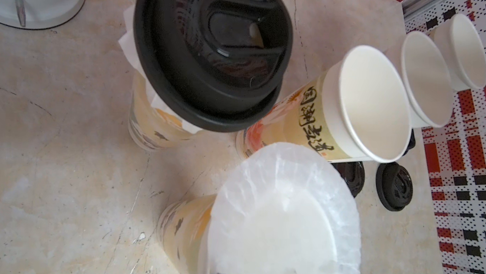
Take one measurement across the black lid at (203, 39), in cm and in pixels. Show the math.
Real span ~ 8.0 cm
Opposite edges: (131, 32), (292, 48)
Apparent span = sqrt((292 - 131)**2 + (48 - 32)**2) = 162 px
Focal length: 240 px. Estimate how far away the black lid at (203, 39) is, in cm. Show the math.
Distance from the camera = focal length * real span / apparent span = 240 * 8.0 / 162 = 11.9 cm
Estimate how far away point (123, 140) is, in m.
0.26
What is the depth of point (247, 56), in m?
0.12
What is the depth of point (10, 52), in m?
0.23
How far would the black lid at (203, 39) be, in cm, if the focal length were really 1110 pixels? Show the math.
Distance from the camera = focal length * real span / apparent span = 1110 * 8.0 / 162 = 54.8 cm
